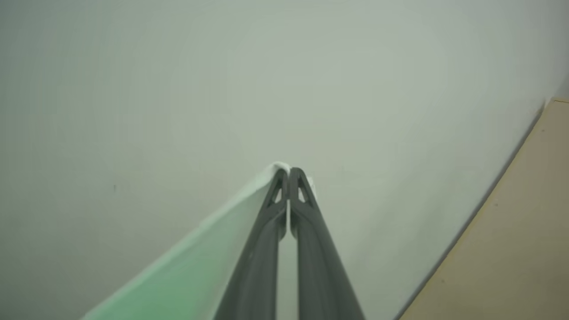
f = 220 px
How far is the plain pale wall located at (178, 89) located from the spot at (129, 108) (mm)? Close to 85 mm.
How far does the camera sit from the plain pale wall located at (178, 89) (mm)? I'd say 357 mm.
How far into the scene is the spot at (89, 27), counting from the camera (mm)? 309 mm or so.
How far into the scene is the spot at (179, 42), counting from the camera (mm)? Depth: 345 mm.
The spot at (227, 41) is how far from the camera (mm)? Estimated at 355 mm.
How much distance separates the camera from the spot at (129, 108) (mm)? Around 349 mm.
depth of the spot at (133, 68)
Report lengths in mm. Roughly 337 mm from the viewpoint.
